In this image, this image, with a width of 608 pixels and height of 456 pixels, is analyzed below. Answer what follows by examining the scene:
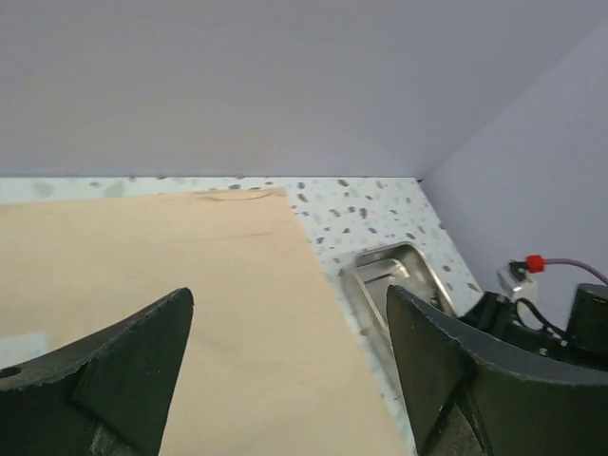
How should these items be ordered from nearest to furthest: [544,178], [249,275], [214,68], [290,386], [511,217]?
[214,68]
[290,386]
[249,275]
[544,178]
[511,217]

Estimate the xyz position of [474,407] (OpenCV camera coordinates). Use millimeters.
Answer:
(33, 35, 74)

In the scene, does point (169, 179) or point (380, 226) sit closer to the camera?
point (169, 179)

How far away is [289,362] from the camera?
43.1 centimetres

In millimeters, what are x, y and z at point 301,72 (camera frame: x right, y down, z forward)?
(-10, -182, 424)

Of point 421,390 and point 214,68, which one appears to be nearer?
point 421,390

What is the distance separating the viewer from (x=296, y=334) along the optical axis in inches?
17.95

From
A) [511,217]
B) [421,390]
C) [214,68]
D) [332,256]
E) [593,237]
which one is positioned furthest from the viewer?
[511,217]

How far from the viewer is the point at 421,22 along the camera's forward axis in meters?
0.426

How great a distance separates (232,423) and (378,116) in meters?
0.453

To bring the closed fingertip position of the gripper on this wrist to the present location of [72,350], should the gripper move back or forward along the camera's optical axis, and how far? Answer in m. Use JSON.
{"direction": "back", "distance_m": 0.062}

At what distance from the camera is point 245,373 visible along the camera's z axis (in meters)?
0.399

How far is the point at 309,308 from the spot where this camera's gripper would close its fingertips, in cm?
34.7

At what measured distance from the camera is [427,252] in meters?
0.692

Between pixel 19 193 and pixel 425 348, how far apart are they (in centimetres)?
44.6

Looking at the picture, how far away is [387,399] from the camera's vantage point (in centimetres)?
47.5

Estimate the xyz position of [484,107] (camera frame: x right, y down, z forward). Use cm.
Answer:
(31.7, -22.4, 66.7)

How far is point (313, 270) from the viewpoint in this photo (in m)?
0.525

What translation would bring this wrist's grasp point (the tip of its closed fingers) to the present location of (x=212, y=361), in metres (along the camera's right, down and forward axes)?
(-0.095, 0.113, 0.240)

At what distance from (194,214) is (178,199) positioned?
0.093ft

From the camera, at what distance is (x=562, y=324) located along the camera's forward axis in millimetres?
640

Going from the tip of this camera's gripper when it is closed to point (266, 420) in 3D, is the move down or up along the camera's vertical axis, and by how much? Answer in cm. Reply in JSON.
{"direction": "down", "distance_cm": 17.3}

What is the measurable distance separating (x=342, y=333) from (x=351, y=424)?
0.355 ft

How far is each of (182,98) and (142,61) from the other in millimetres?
60

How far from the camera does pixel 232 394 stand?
381 millimetres

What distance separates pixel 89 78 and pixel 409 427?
20.73 inches
